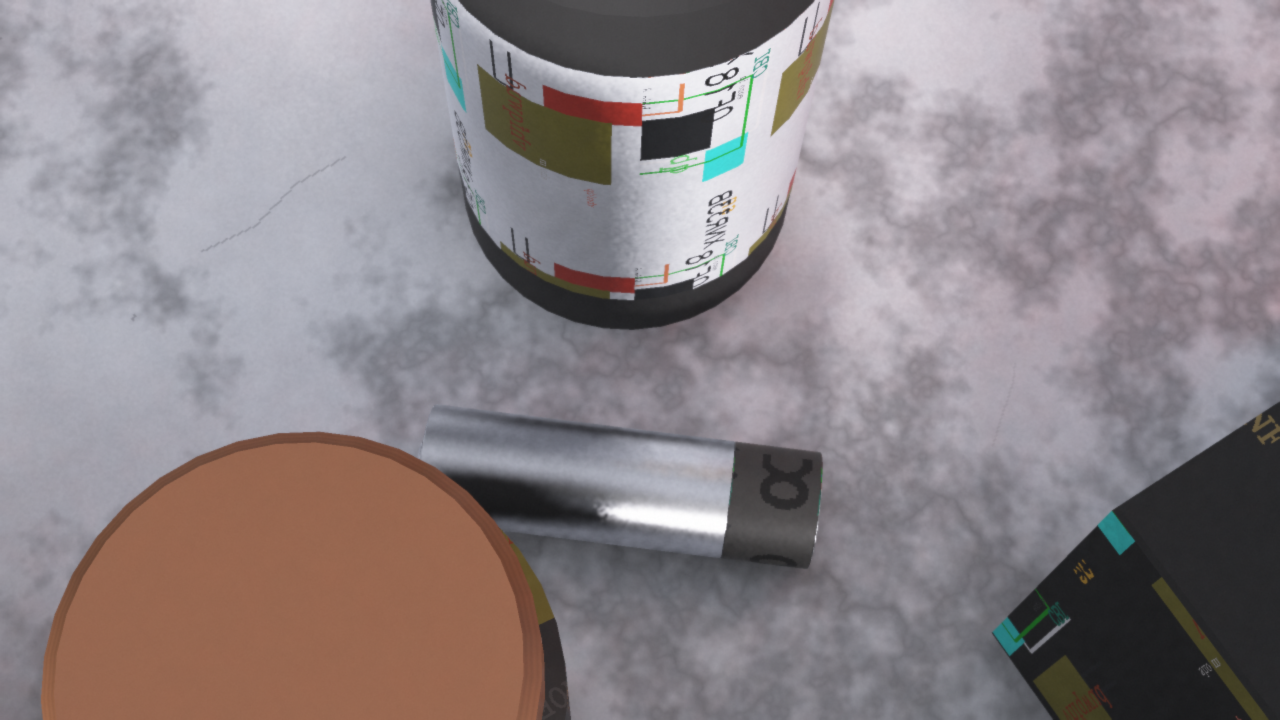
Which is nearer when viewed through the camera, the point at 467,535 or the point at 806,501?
the point at 467,535

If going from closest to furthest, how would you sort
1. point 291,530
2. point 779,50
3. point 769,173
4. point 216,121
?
point 291,530 < point 779,50 < point 769,173 < point 216,121

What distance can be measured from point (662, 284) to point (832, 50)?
74 mm

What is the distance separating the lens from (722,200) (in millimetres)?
293

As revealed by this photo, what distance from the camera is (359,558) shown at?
200 mm

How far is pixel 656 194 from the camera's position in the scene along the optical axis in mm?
283

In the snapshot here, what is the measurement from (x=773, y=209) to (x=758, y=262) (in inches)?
0.82

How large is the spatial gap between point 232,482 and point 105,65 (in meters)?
0.18

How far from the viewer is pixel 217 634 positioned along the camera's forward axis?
196 millimetres

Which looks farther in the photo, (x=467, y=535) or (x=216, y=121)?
(x=216, y=121)

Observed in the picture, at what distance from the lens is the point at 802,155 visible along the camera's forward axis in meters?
0.35

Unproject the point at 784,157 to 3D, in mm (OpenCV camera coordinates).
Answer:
(25, -34, 300)

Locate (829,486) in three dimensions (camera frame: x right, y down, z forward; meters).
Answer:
(0.035, 0.023, 0.327)

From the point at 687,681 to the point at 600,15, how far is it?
13.1cm

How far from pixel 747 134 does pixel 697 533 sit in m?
0.07

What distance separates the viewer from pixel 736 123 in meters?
0.27

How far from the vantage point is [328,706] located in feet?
0.64

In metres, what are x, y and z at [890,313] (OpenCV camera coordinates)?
(0.048, -0.009, 0.339)

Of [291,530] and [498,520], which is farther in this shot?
[498,520]

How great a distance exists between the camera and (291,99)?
1.159 ft

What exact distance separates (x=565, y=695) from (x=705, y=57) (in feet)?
0.30

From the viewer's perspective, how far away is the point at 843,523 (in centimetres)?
32.4

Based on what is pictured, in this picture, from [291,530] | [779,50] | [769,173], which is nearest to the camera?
[291,530]
